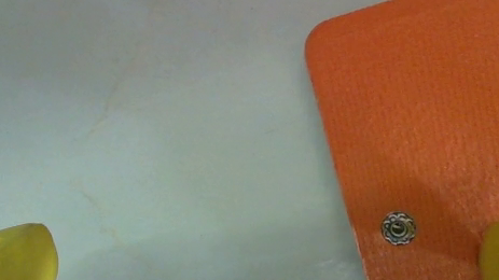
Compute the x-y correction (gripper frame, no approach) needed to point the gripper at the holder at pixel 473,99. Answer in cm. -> The sideways and vertical offset from the gripper's axis to the holder at pixel 473,99 is 4.7 centimetres right and 2.8 centimetres up.
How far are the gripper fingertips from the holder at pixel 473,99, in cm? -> The distance from the fingertips to the holder at pixel 473,99 is 5.7 centimetres.
